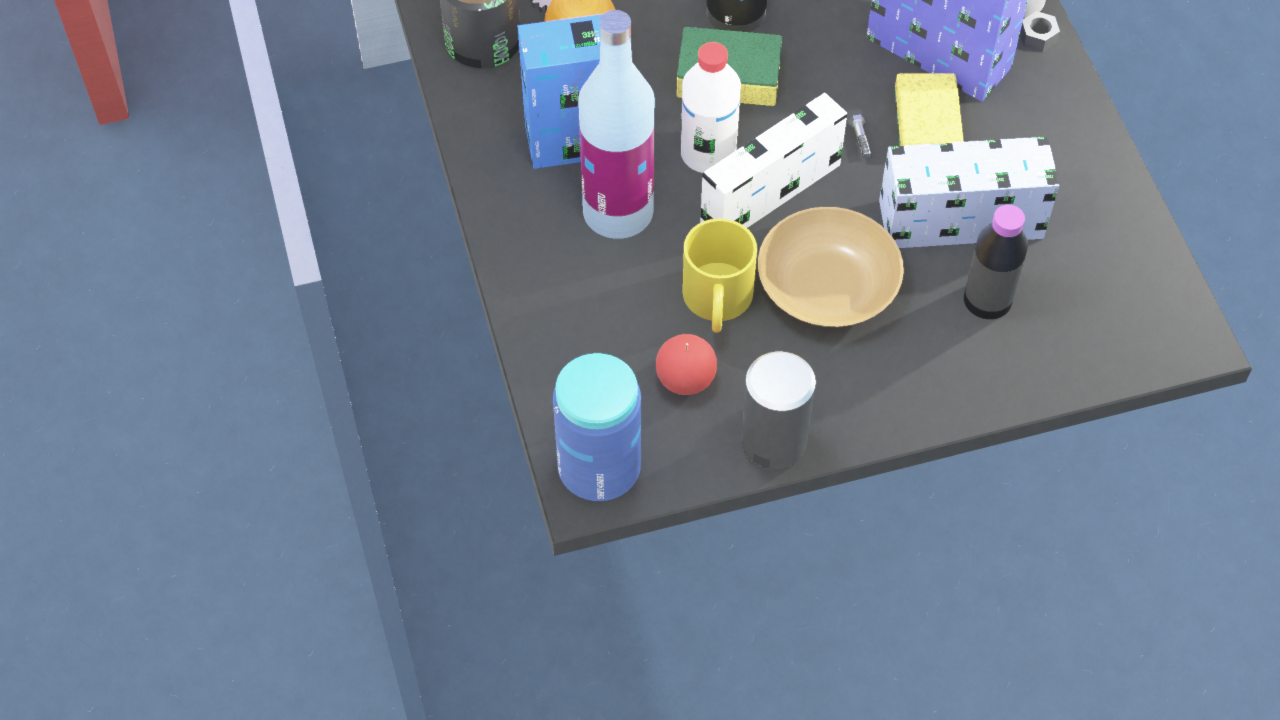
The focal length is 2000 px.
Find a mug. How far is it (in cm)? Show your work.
Location: (719, 270)
Endpoints: (683, 273), (754, 277)
Apparent span = sqrt((754 - 683)**2 + (277 - 273)**2) = 71 px
True span ~ 7.2 cm
Distance = focal length * true span / apparent span = 2000 * 7.2 / 71 = 202.8 cm
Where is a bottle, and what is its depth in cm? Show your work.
Location: (616, 137)
Endpoints: (579, 124), (653, 124)
Apparent span = 653 - 579 = 74 px
True span ~ 7.4 cm
Distance = focal length * true span / apparent span = 2000 * 7.4 / 74 = 200.0 cm
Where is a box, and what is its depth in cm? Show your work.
Location: (775, 164)
Endpoints: (701, 216), (845, 119)
Apparent span = sqrt((845 - 701)**2 + (216 - 119)**2) = 174 px
True span ~ 18.5 cm
Distance = focal length * true span / apparent span = 2000 * 18.5 / 174 = 212.6 cm
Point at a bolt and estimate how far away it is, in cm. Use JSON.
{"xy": [860, 134], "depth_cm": 219.9}
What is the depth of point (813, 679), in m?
2.74
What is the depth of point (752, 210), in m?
2.13
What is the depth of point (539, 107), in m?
2.10
